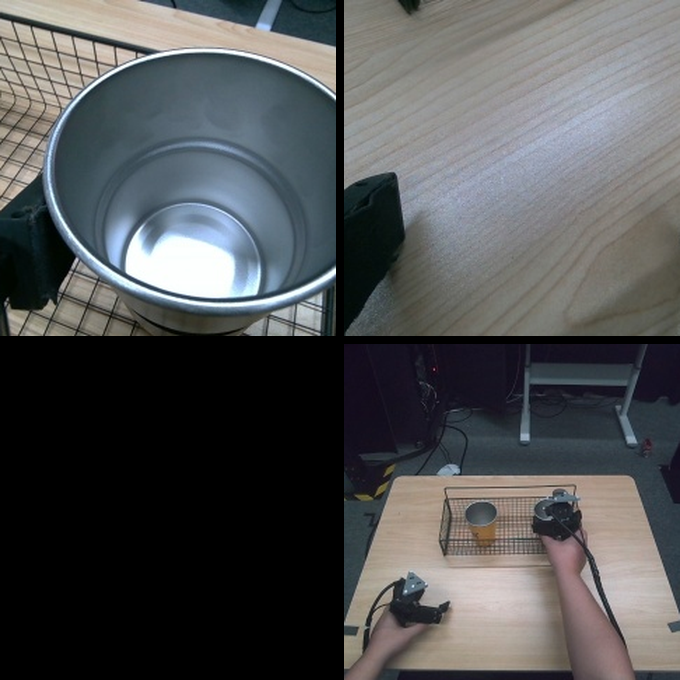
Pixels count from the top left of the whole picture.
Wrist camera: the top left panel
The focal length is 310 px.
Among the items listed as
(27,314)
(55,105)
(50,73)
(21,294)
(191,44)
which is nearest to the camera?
(21,294)

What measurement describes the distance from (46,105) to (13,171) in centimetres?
6.0

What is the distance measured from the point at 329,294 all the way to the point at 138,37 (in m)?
0.254

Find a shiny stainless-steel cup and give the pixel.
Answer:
(213, 189)

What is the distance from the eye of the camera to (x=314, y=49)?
0.917ft

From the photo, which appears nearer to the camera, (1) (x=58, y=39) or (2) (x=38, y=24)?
(2) (x=38, y=24)

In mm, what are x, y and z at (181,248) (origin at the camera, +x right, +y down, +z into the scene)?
(5, 31, 118)

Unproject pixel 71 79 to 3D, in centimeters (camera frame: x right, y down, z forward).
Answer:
(-7.8, -7.3, 25.0)

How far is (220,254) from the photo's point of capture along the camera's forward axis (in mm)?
115

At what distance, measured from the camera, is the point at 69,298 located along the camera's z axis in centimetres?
16.0

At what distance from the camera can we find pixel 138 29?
0.291 metres

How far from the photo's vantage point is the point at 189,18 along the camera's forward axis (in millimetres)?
303

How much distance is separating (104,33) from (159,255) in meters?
0.243

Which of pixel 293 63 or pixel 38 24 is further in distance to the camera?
pixel 293 63

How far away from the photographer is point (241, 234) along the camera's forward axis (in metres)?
0.121

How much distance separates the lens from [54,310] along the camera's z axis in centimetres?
15.8

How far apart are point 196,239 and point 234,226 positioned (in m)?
0.017

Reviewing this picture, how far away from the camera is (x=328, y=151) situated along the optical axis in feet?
0.269
